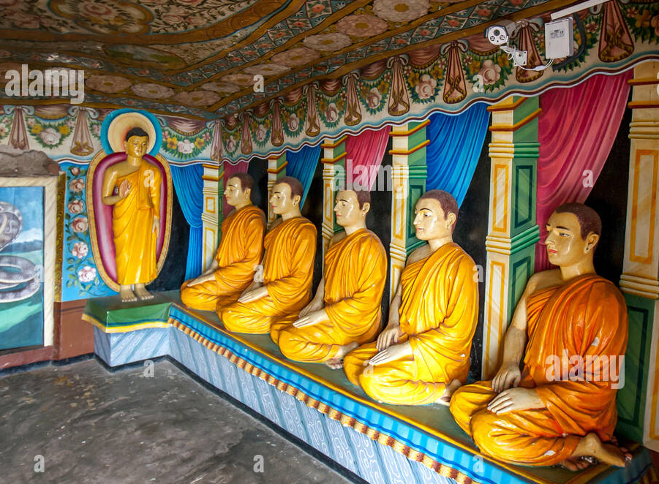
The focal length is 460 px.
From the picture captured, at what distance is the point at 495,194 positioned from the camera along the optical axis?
3.01 meters

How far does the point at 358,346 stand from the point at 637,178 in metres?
2.32

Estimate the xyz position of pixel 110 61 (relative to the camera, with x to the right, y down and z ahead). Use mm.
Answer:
(-1864, -1563, 4074)

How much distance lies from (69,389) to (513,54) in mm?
5041

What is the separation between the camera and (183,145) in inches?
242

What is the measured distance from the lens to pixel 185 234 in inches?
248

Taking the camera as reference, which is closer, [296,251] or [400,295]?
[400,295]

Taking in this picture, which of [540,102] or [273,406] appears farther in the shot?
[273,406]

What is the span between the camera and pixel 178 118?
19.8ft

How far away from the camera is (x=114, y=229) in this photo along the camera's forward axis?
580cm

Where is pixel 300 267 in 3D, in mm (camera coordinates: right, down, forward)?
(-272, 237, 4593)

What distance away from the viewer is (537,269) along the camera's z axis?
291 cm

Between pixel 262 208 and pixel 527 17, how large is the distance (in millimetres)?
3617

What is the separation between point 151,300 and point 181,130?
2.16m

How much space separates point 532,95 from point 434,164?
925 mm

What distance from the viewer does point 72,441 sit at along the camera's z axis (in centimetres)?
392

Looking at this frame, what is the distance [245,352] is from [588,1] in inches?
143

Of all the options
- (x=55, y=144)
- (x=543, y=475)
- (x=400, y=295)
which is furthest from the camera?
(x=55, y=144)

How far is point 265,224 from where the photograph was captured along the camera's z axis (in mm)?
5410

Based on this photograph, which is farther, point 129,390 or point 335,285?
point 129,390

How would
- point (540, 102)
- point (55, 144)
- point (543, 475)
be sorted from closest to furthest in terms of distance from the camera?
point (543, 475), point (540, 102), point (55, 144)

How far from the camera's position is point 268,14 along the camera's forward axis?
293 centimetres

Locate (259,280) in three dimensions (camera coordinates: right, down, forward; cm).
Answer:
(-74, 40, 513)
